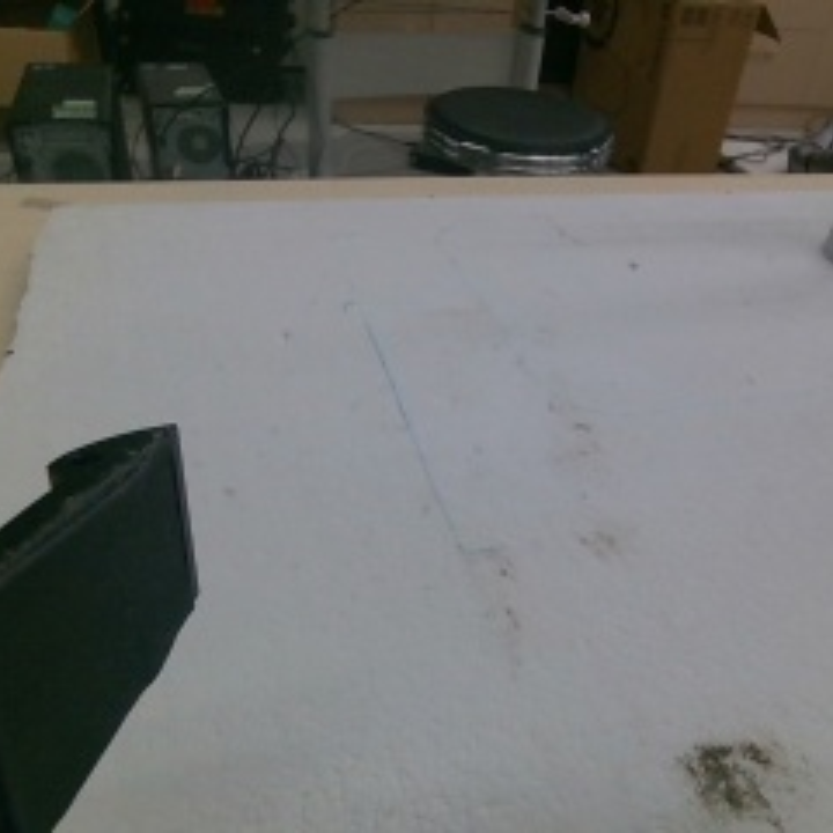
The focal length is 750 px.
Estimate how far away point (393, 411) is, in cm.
26.3
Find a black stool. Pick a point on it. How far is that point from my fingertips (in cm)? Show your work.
Where the fingertips would meet: at (544, 457), depth ≈ 11.2 cm
Black stool: at (498, 130), depth ≈ 115.6 cm
Ahead = object depth − fingertip depth = 115.6 − 11.2 = 104.4 cm
Right of the fingertips ≈ 2.8 cm
Down from the fingertips ≈ -44.1 cm
Straight-line distance = √(ahead² + right² + down²) = √(104.4² + 2.8² + (-44.1)²) = 113.4 cm
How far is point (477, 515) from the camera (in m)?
0.23
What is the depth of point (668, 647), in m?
0.20
